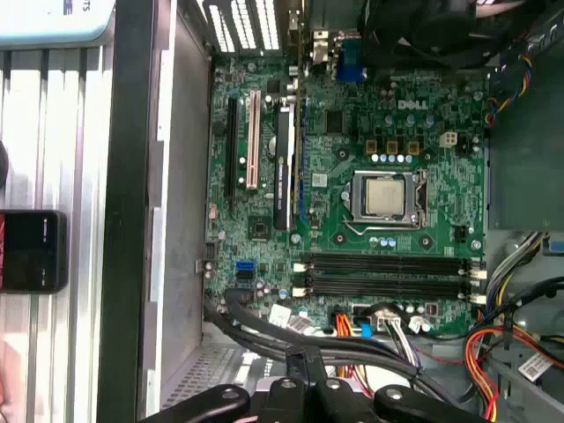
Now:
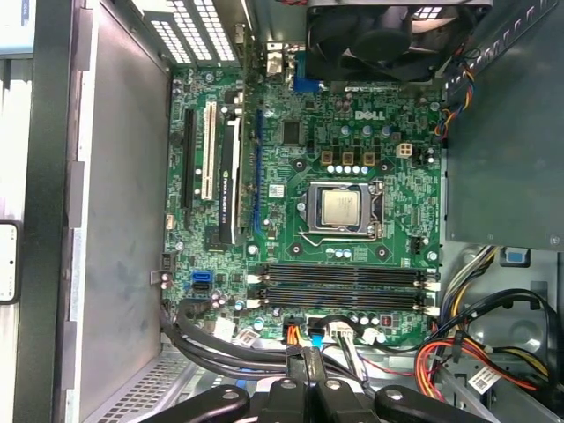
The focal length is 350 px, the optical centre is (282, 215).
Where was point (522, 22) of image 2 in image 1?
out of view
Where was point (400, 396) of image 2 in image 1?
on the gripper
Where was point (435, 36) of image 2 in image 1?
moved
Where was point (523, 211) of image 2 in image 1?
out of view
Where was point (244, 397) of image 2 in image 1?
on the gripper
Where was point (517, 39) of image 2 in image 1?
out of view
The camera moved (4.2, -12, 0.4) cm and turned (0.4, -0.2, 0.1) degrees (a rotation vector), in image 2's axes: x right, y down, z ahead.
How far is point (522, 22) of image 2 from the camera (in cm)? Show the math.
Match in image 1: out of view, so can't triangulate
Depth ≈ 20.9 cm
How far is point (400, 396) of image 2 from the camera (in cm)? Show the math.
Match in image 1: it moves with the camera, so can't triangulate
Depth ≈ 10.3 cm
